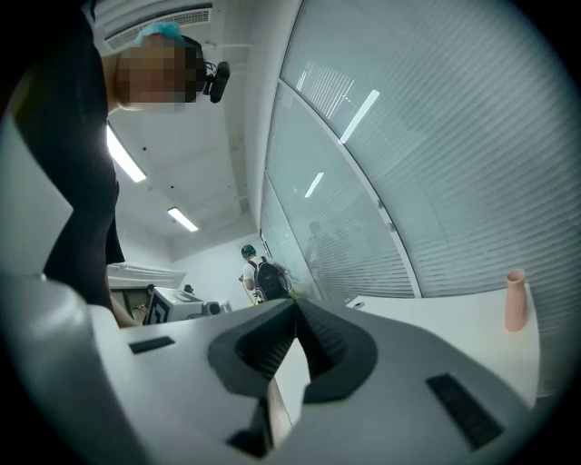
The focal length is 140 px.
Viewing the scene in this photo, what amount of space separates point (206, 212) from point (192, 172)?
5.181ft

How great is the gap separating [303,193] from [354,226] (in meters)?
0.534

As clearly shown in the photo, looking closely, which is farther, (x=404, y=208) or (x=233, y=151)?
(x=233, y=151)

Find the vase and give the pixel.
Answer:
(516, 301)

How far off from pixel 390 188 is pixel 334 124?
41.8 cm

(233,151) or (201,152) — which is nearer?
(201,152)

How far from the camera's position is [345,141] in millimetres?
559

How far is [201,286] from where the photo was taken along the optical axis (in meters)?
3.495

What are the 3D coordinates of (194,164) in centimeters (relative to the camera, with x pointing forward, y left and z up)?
(207.0, 180.8, 122.4)

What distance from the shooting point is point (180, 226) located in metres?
3.252

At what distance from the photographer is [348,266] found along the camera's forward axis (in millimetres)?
867

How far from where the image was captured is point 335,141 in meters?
0.607

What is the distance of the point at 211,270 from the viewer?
12.131ft

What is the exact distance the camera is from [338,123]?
0.546 metres

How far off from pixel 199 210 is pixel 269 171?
2746mm

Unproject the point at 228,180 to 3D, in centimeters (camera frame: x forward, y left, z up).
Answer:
(288.6, 148.6, 117.3)

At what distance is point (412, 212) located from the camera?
40.7 cm

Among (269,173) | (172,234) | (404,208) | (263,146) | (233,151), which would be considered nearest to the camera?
(404,208)
